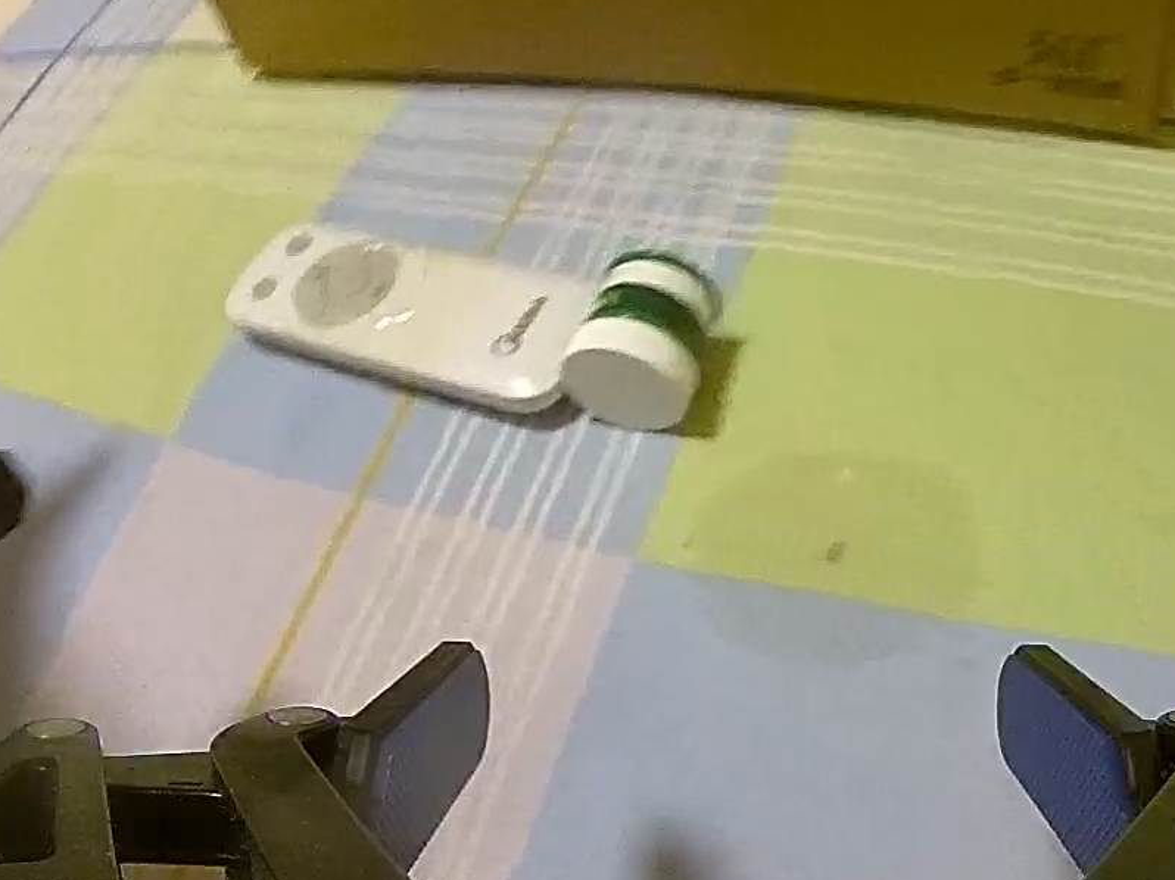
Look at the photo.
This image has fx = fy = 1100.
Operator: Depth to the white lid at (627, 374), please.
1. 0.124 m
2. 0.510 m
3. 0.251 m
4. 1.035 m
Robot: 3
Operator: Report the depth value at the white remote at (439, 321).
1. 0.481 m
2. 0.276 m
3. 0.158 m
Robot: 2
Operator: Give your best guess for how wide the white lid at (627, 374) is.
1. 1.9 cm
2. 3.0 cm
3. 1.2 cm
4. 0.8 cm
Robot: 2
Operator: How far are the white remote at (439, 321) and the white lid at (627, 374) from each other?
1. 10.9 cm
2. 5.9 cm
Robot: 2
